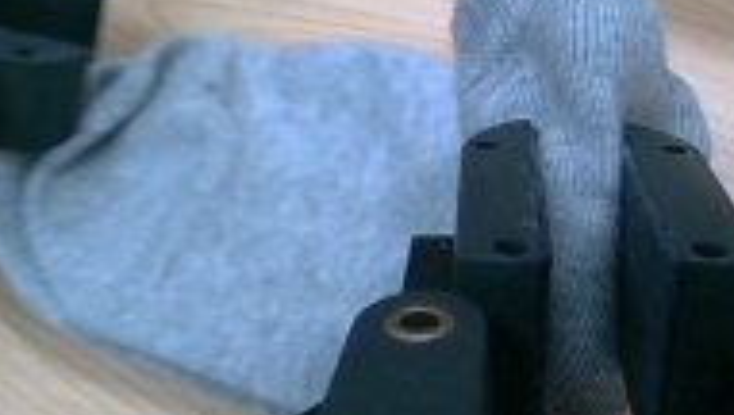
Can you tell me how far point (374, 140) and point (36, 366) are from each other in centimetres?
7.8

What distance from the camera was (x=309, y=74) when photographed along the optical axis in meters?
0.188

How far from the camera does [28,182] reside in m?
0.185

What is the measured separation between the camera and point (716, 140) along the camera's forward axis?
0.154 meters

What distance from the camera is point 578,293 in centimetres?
8.8

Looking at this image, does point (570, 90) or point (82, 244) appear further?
point (82, 244)

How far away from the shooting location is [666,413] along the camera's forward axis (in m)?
0.073

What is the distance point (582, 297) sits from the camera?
0.288 feet

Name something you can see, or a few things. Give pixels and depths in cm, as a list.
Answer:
- sock (267, 205): 16.9 cm

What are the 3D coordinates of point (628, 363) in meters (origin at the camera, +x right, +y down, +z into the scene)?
(0.027, 0.016, 0.083)

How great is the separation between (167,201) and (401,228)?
5.1 cm

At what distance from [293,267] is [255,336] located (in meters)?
0.015

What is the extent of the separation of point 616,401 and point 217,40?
0.145 meters

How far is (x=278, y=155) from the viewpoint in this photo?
17.6 cm

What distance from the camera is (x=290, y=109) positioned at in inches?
7.25

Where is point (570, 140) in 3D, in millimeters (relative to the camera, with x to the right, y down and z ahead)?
(23, -8, 93)

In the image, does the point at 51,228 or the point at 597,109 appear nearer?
the point at 597,109

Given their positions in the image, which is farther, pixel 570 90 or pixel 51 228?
pixel 51 228
